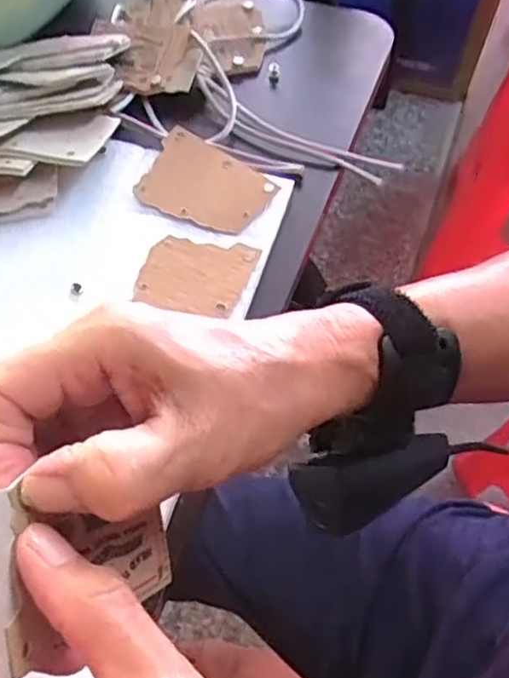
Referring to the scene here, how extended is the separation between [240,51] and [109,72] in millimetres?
95

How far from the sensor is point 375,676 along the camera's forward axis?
0.457 m

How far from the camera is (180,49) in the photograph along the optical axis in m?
0.445

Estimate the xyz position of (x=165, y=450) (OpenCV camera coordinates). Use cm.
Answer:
(-2.6, 3.2, 18.9)

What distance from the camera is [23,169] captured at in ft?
1.201

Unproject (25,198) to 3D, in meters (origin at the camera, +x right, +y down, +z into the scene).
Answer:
(-0.130, -0.080, 0.368)

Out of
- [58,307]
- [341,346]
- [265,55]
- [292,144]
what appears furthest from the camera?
[265,55]

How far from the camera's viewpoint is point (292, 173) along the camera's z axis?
0.401 m

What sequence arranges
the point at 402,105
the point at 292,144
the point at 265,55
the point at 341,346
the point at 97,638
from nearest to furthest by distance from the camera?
1. the point at 97,638
2. the point at 341,346
3. the point at 292,144
4. the point at 265,55
5. the point at 402,105

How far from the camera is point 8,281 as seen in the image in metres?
0.345

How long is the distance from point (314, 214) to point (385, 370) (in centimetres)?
16.9

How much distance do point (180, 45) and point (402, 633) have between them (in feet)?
1.412

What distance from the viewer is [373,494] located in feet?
0.891

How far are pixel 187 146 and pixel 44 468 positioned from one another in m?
0.261

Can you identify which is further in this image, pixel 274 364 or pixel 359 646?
pixel 359 646

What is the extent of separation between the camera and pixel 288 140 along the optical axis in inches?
16.31

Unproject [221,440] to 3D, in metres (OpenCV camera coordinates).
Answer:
(-0.010, 0.031, 0.201)

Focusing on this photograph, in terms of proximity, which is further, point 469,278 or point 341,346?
point 469,278

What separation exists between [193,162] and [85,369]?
0.732 ft

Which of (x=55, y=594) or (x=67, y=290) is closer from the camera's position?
(x=55, y=594)

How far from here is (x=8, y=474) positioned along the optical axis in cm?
19.5

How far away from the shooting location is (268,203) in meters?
0.376

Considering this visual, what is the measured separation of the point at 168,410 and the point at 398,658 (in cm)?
35.0
